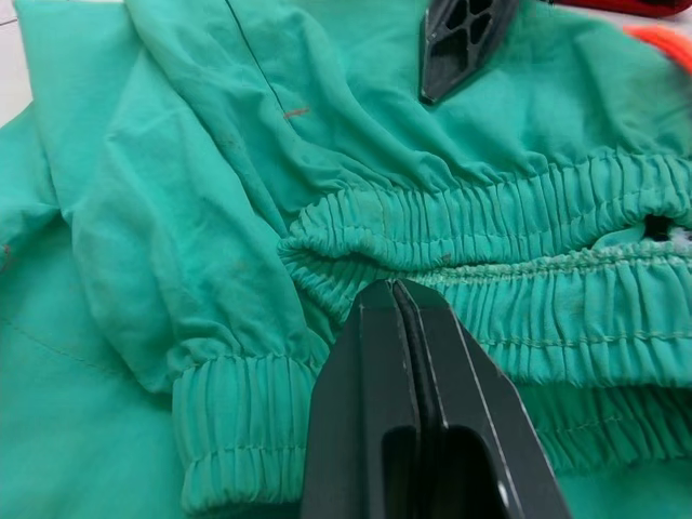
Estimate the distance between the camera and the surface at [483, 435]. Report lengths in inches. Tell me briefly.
Maybe 2.2 inches.
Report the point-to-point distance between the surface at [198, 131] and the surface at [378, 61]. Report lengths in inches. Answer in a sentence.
It comes to 2.4 inches.
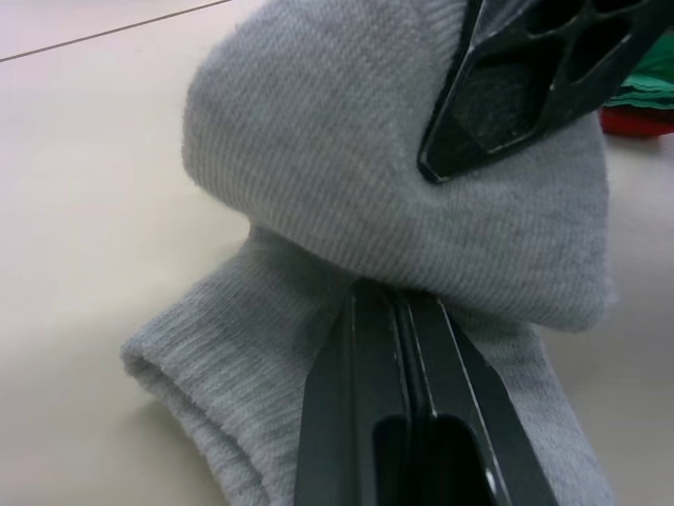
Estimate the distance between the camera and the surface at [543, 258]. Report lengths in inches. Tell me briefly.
Maybe 3.0 inches.
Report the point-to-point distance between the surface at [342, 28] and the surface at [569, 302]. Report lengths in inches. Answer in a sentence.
It comes to 2.5 inches.
